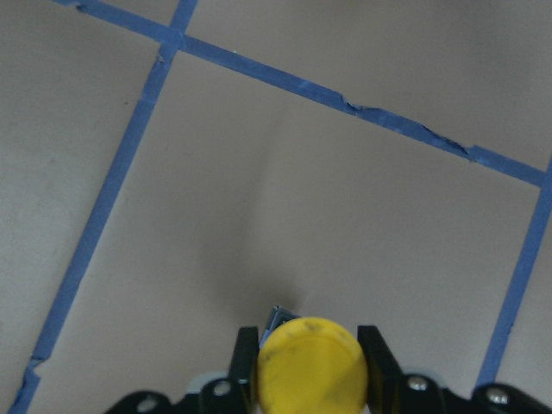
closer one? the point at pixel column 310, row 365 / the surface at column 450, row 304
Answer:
The point at pixel column 310, row 365.
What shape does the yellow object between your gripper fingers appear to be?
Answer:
It looks round from this view.
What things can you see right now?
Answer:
I can see a yellow round object, black gripper fingers, a small dark object partly hidden behind the yellow one, and blue tape on a pale surface.
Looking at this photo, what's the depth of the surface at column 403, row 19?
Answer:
23.7cm.
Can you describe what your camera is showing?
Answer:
My black gripper is at the bottom of the view with a round yellow object between its fingers, above a pale surface marked with strips of blue tape.
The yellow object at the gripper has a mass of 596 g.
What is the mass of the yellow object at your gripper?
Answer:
596 g
